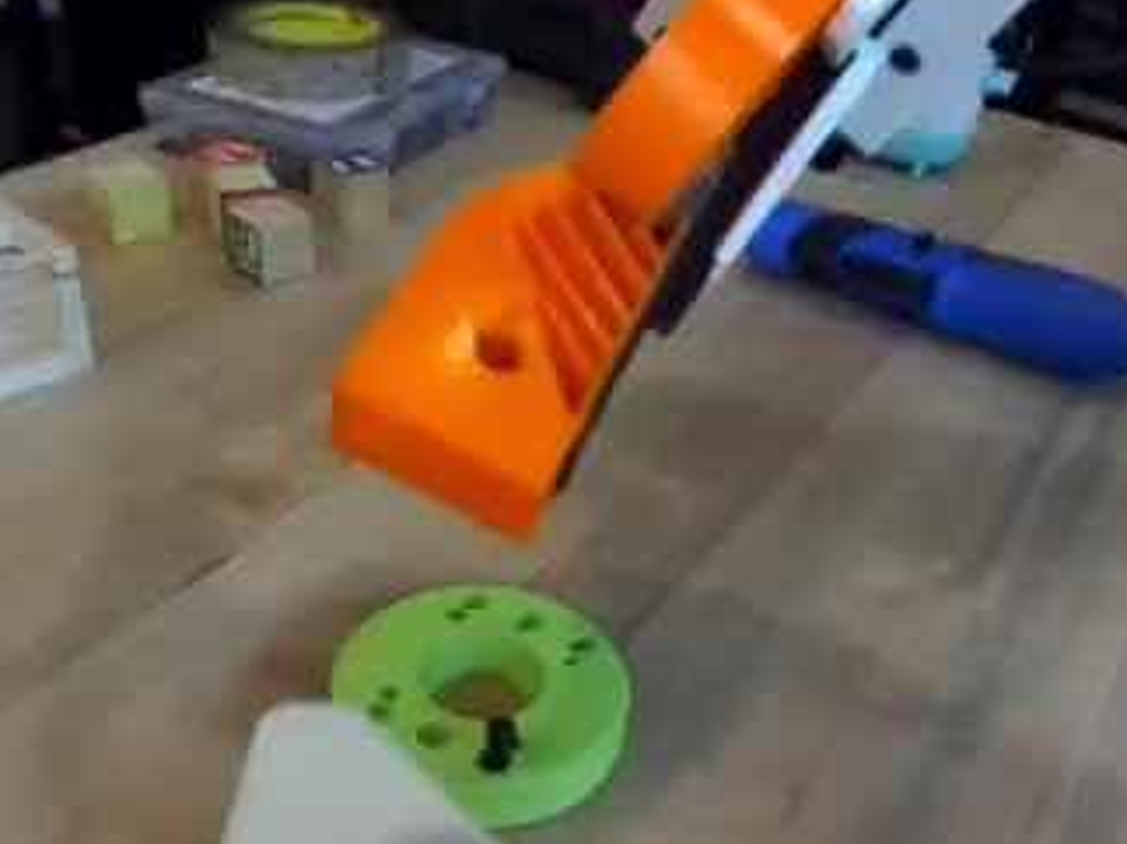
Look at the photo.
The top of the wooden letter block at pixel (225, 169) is 32 millimeters above the table.
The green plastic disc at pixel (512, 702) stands 25 millimeters high.
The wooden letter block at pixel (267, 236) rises 32 millimeters from the table.
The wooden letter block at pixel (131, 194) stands 29 millimeters high.
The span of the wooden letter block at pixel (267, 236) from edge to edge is 40 millimeters.
